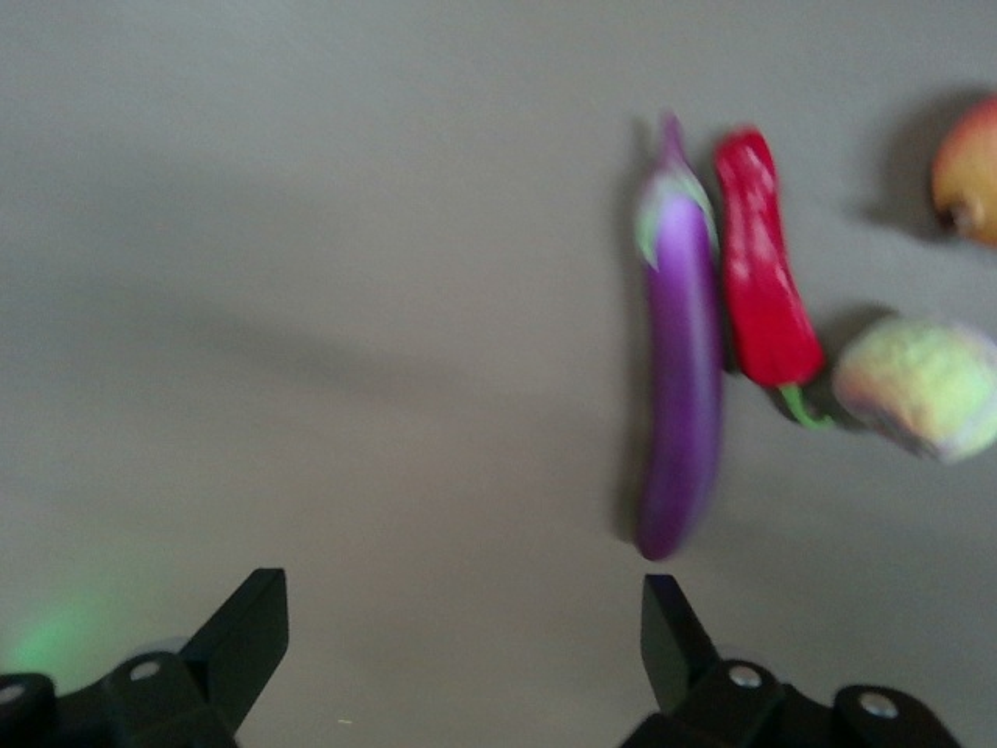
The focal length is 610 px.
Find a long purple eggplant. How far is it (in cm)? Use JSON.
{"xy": [676, 234], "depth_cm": 29.9}
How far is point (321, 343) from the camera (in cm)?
36.1
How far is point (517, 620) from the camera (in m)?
0.41
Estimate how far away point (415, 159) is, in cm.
32.7
